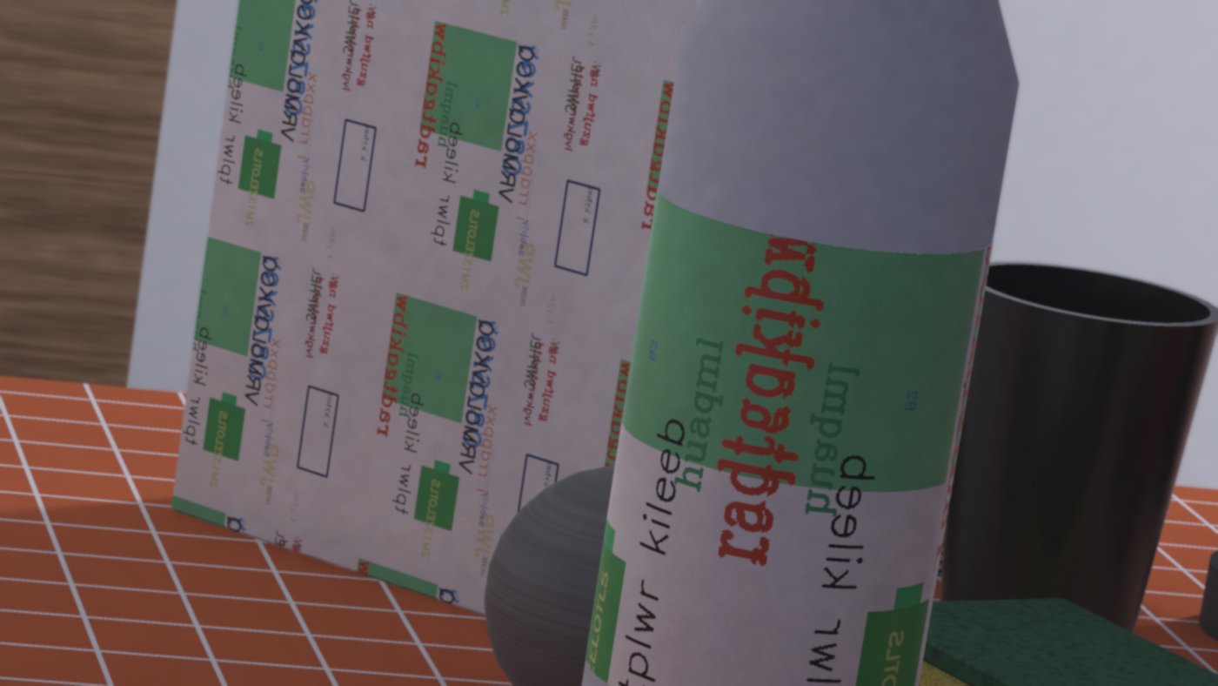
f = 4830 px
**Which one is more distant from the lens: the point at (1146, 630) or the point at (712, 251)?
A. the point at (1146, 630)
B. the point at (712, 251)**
A. the point at (1146, 630)

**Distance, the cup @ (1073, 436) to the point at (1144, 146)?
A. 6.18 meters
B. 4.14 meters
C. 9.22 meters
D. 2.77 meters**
D. 2.77 meters

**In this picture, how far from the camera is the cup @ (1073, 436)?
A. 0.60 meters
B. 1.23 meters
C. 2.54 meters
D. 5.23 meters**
B. 1.23 meters

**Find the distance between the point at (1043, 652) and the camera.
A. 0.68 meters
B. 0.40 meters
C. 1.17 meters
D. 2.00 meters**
C. 1.17 meters

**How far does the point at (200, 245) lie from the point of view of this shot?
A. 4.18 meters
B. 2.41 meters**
A. 4.18 meters

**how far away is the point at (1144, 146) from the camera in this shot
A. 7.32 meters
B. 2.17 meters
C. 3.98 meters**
C. 3.98 meters

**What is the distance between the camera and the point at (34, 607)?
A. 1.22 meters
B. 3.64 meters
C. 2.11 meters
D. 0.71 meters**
A. 1.22 meters

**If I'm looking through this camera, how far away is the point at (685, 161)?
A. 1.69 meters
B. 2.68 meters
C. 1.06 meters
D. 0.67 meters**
C. 1.06 meters

